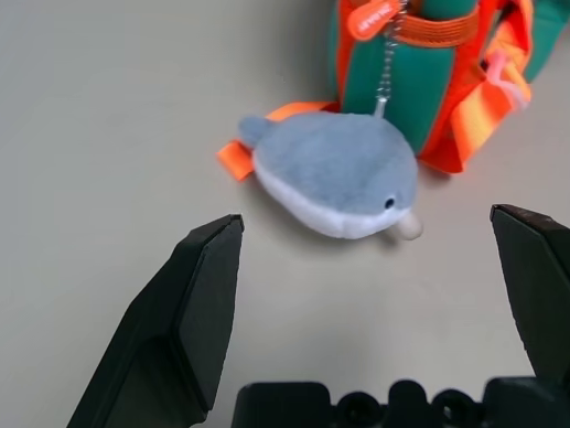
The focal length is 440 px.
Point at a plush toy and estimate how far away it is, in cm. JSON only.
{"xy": [340, 171], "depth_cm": 21.1}
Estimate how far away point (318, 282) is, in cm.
23.4
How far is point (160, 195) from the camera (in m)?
0.247
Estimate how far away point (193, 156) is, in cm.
26.5
